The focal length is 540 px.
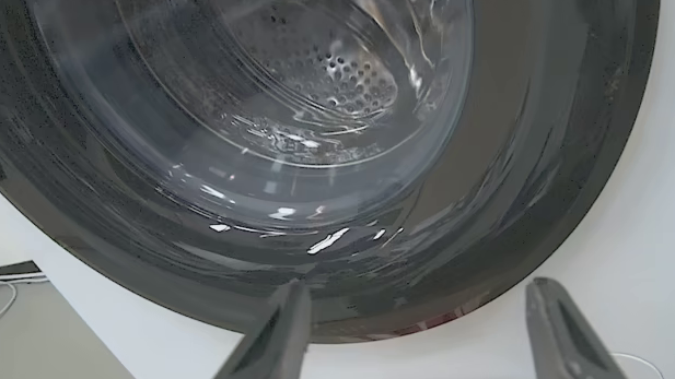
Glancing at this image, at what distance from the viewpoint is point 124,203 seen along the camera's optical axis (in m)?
0.433

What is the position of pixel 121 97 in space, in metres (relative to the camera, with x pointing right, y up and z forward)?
(-0.158, 0.068, 0.427)

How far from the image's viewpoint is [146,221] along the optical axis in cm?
43.2

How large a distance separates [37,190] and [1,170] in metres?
0.028

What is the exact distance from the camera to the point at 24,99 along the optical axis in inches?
16.33

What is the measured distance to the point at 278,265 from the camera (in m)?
0.403

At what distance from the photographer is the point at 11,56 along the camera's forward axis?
0.403 metres

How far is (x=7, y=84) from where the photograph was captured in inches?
16.11

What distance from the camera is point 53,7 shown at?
1.289ft

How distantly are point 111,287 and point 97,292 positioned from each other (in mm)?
19

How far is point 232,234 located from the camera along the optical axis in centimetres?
41.6

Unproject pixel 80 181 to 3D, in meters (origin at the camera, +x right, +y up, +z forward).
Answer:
(-0.190, 0.005, 0.432)

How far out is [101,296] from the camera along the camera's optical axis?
1.712 ft

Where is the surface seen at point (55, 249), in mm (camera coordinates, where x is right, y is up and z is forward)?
(-238, -52, 494)
